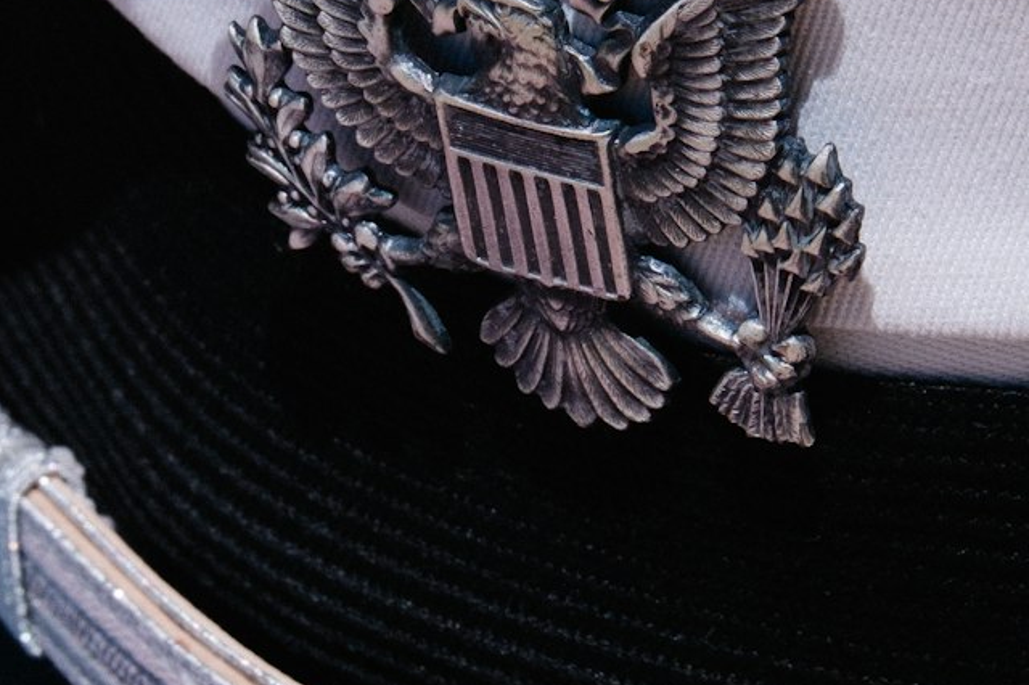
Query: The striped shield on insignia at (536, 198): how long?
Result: 0.021 metres
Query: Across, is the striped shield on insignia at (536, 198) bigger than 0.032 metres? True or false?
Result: false
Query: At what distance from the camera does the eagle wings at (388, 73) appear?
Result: 0.326 metres
